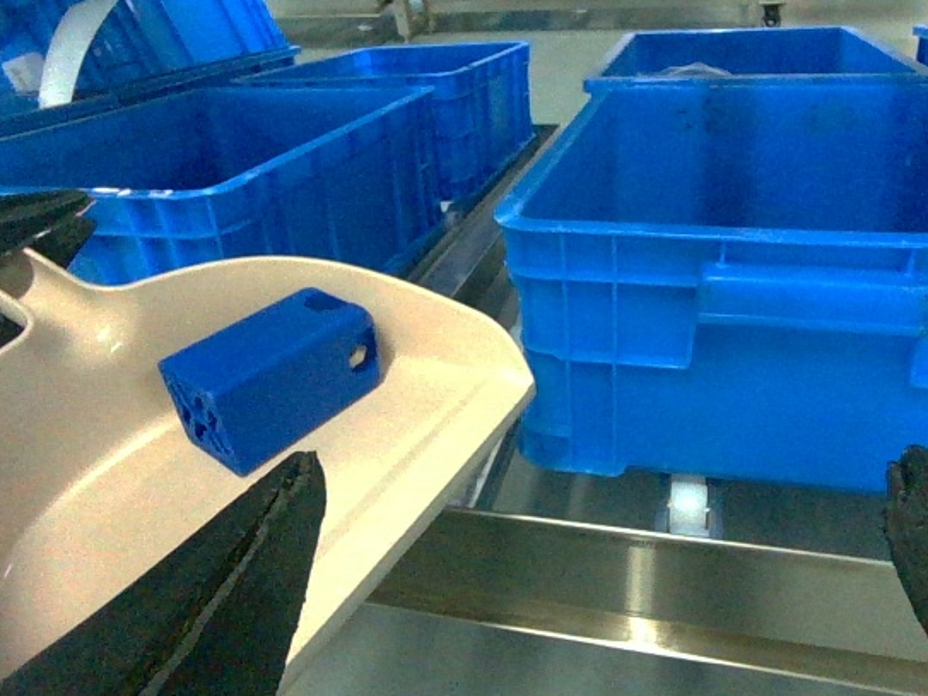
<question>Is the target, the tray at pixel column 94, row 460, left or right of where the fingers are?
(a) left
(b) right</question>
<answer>(a)</answer>
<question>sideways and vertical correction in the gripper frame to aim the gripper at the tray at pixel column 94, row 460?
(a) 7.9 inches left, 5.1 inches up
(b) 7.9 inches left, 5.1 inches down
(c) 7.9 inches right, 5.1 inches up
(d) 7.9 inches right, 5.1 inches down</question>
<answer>(b)</answer>
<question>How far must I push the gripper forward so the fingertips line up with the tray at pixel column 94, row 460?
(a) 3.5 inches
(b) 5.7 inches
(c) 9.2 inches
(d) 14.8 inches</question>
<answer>(b)</answer>
